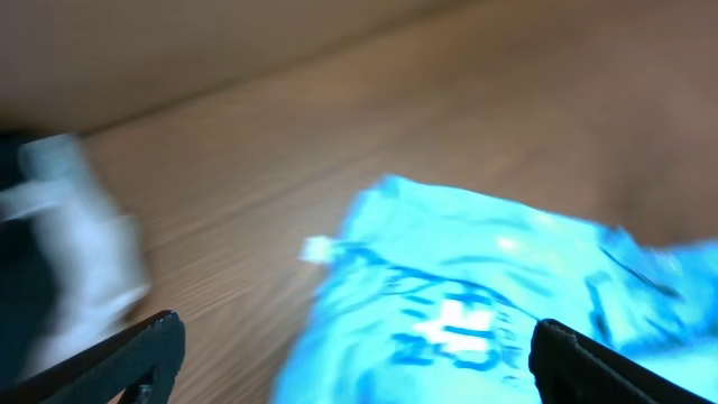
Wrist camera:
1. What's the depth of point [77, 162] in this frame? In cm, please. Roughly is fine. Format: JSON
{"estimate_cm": 41}
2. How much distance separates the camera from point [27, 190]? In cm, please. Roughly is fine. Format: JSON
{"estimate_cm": 31}
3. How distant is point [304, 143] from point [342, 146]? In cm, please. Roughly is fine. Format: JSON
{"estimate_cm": 5}
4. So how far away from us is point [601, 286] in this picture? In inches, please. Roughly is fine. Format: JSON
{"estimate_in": 16}
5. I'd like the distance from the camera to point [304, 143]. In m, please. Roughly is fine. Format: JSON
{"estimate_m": 0.44}
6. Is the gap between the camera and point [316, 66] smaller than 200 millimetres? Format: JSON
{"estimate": false}
